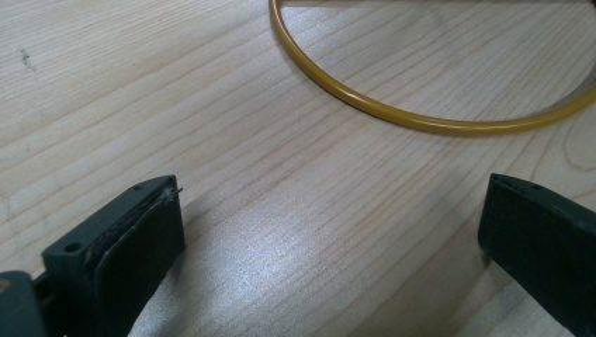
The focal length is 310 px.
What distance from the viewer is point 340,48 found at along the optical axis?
0.459 feet

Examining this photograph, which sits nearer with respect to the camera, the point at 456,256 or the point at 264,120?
the point at 456,256

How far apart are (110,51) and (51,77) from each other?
0.027 meters

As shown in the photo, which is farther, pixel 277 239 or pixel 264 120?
pixel 264 120

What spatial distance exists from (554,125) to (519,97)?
0.057ft

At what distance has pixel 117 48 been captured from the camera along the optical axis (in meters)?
0.139

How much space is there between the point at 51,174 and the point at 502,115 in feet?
0.582

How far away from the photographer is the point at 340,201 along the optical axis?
0.108 meters

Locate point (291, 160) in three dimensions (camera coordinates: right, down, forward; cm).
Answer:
(-0.2, -0.3, 11.5)

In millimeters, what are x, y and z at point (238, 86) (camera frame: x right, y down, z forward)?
(-26, -35, 130)

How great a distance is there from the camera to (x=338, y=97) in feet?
0.414

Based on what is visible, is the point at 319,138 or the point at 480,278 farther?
the point at 319,138

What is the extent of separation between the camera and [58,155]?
115 mm

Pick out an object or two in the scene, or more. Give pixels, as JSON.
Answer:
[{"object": "yellow wire stand", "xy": [394, 113]}]

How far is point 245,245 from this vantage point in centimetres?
10.1

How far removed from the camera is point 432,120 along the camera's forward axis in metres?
0.118

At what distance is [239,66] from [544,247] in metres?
0.122

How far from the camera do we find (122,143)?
0.385 feet
